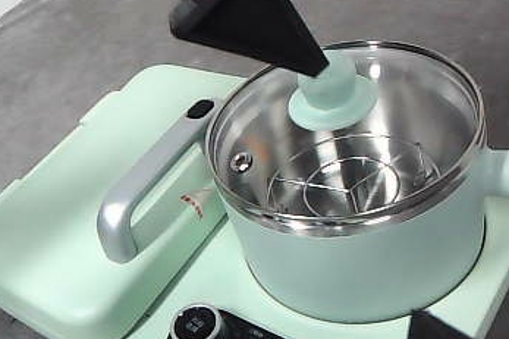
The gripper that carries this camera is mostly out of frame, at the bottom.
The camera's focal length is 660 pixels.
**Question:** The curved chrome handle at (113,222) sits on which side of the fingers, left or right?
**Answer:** Left

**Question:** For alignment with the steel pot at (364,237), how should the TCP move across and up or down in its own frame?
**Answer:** Right 9.4 cm, down 7.9 cm

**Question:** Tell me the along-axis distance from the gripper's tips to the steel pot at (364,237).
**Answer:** Approx. 19.8 cm

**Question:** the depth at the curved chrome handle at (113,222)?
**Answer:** Approx. 42.6 cm

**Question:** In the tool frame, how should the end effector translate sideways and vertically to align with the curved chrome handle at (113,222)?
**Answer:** Left 4.3 cm, down 11.1 cm

